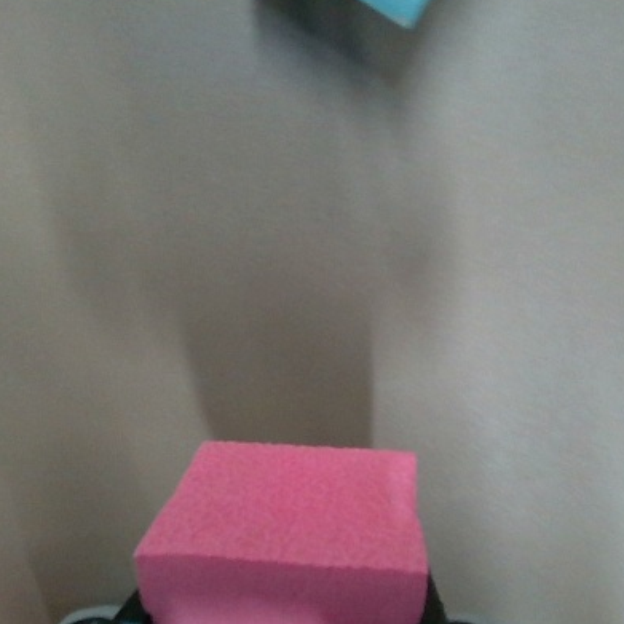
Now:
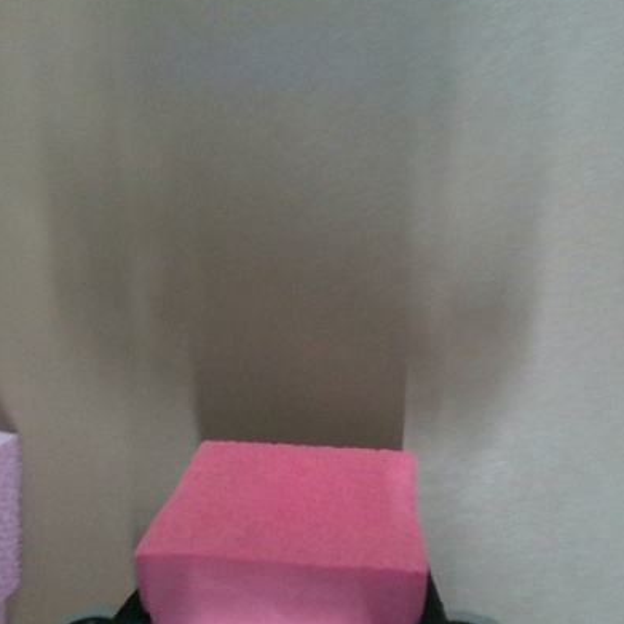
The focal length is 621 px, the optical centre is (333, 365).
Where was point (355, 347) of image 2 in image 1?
[156, 420]
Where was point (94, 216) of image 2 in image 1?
out of view
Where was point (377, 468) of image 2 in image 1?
moved
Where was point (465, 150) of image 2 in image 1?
[193, 269]
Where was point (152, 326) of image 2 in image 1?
[13, 432]
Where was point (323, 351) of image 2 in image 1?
[136, 427]
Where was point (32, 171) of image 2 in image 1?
out of view
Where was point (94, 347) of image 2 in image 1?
out of view
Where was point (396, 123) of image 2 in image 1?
[142, 259]
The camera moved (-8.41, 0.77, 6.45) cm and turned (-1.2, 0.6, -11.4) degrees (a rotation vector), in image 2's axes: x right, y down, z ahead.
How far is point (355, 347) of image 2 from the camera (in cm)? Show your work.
Same point in image 1: (156, 420)
Lens distortion: small
Without the rotation = (156, 420) rotated by (1.2, -0.6, 11.4) degrees = (143, 370)
Disparity in x = 143 - 355 = -212 px
Pixels from centre = 143 - 333 = -190 px
Depth = (focal length · move right - pixels from centre · move ahead) / disparity = (621 · (-8.41) - (-190) · 6.45) / (-212) = (-5222.61 - (-1225.5)) / (-212) = -3997.11 / (-212) = 18.9 cm
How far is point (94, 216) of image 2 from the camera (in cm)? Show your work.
Same point in image 1: out of view, so can't triangulate
Depth ≈ 19.1 cm
